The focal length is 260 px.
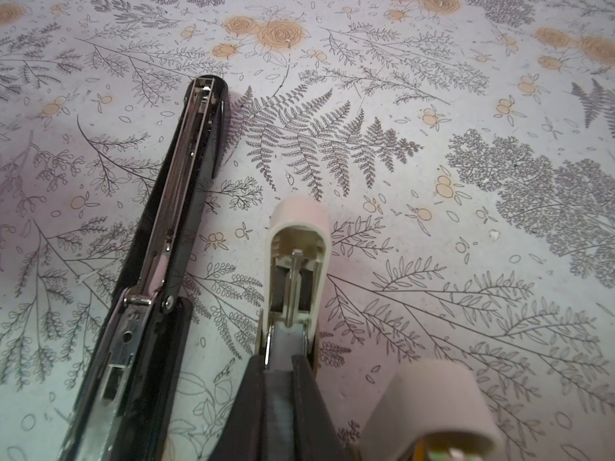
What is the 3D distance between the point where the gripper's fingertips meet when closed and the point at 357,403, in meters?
0.06

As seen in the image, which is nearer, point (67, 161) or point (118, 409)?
point (118, 409)

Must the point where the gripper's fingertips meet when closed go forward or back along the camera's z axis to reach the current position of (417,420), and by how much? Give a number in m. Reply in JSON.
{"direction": "back", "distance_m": 0.027}

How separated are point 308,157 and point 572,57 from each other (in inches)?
10.29

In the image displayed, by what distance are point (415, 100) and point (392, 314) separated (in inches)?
6.33

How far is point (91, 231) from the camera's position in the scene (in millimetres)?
145

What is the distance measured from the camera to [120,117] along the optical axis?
0.598 feet

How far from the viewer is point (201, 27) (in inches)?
9.22

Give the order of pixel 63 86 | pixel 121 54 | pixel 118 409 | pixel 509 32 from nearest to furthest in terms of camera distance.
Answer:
pixel 118 409, pixel 63 86, pixel 121 54, pixel 509 32

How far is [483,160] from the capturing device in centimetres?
19.5

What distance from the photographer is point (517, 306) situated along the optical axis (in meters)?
0.15

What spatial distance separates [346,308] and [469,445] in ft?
0.26

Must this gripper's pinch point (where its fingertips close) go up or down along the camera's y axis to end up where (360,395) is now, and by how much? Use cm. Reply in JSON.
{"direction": "down", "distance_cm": 2.5}

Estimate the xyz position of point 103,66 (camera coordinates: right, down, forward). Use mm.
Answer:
(-178, -134, 203)

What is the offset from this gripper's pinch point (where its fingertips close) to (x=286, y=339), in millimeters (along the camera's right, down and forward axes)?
(3, -5, 15)

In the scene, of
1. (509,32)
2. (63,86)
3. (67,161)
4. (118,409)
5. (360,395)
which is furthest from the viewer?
(509,32)

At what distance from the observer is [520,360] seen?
0.469ft

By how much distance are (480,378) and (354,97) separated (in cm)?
18.9

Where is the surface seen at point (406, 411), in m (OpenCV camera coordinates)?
(0.025, 0.044, 0.072)

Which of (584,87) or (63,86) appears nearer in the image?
(63,86)

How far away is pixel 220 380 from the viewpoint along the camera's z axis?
4.85 inches

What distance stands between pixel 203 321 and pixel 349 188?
11.7 centimetres

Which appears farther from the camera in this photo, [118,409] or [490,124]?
[490,124]

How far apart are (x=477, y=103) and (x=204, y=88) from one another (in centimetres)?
20.9

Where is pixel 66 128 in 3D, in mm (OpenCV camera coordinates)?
(-182, -72, 174)

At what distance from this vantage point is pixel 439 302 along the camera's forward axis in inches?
5.92

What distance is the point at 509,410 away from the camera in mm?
133
